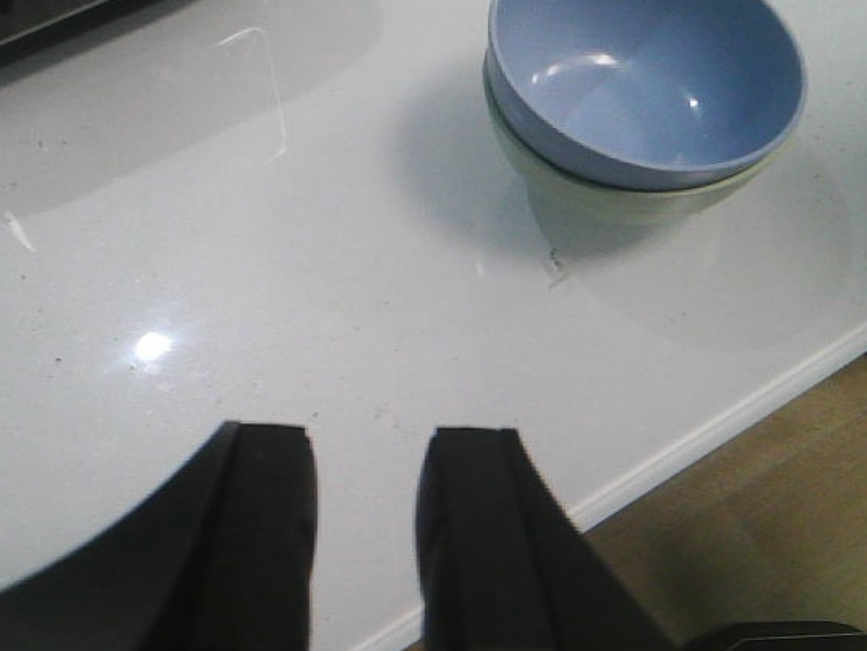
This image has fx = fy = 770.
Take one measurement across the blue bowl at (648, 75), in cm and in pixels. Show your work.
Real size ≈ 13.2 cm
Opposite edges: (487, 74), (804, 74)
Apparent size = 804 - 487 = 317 px
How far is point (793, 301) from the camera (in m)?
0.344
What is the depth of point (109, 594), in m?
0.072
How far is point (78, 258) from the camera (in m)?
0.384
